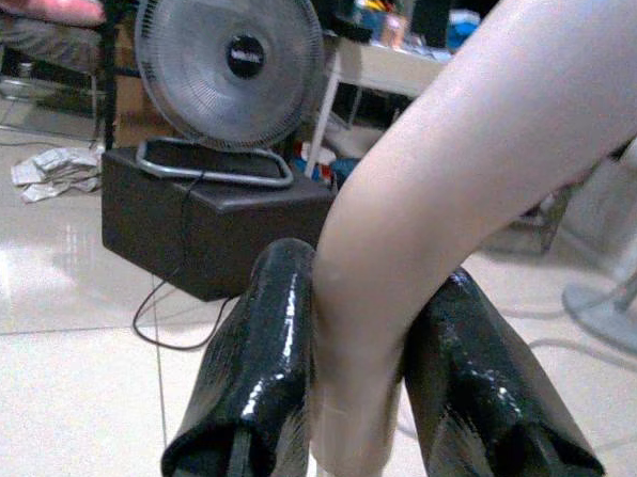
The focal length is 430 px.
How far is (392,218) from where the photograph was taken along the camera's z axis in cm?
6.2

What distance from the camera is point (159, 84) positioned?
2.940 ft

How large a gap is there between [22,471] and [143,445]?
7.14 inches

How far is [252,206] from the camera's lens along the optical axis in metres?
0.994

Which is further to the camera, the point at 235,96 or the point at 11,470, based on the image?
the point at 235,96

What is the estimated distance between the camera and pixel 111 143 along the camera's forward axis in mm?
1174

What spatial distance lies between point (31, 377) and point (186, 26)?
2.488 ft

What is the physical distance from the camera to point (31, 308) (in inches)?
37.56

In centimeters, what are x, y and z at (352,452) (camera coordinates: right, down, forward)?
(0.7, 4.6, 9.4)

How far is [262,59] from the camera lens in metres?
0.939

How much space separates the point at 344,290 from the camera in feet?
0.226

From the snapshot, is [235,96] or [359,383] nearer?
[359,383]

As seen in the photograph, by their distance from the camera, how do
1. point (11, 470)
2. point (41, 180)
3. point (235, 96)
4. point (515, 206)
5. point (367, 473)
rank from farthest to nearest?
point (41, 180), point (235, 96), point (11, 470), point (367, 473), point (515, 206)

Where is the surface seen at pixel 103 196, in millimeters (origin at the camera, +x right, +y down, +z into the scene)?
(-539, -104, 1076)

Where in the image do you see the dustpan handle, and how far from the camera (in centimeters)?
(459, 170), 5.9 centimeters

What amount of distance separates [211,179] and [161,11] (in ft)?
1.183

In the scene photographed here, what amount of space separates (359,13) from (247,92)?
1.717ft

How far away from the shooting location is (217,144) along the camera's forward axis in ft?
3.313
